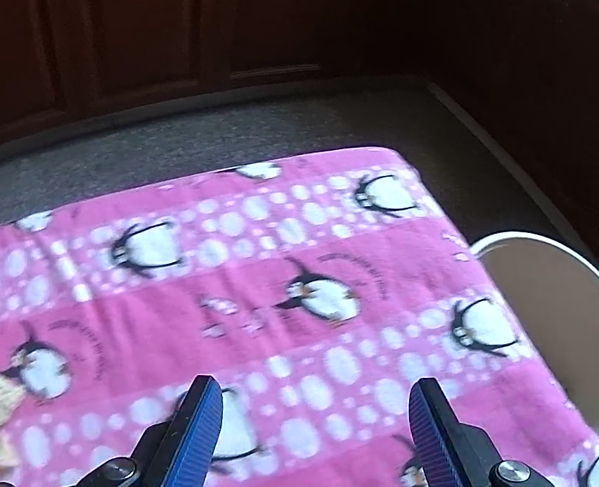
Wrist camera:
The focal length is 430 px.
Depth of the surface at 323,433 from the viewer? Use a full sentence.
Judging by eye, the surface at 323,433 is 0.22 meters from the camera.
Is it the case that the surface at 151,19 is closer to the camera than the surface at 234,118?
Yes
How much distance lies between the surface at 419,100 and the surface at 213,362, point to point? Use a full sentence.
Going straight from the surface at 419,100 to the surface at 213,362 covers 1.49 meters.
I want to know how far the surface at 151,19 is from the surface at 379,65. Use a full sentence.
The real-world distance between the surface at 151,19 and the surface at 379,65 is approximately 0.79 meters.
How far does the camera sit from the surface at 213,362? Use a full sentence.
Along the camera's viewing axis, the surface at 213,362 is 0.25 meters out.
